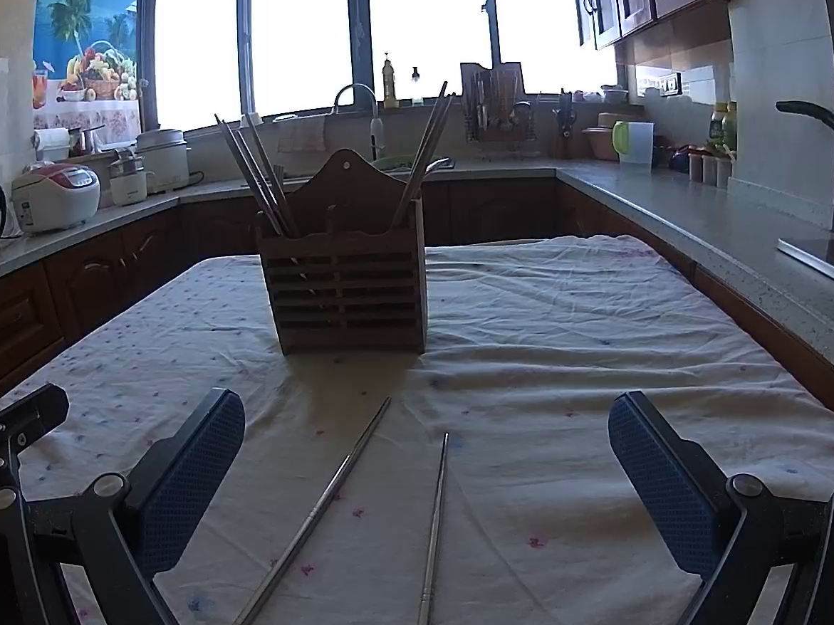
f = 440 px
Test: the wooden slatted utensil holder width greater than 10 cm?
yes
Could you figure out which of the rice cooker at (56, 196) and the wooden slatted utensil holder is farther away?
the rice cooker
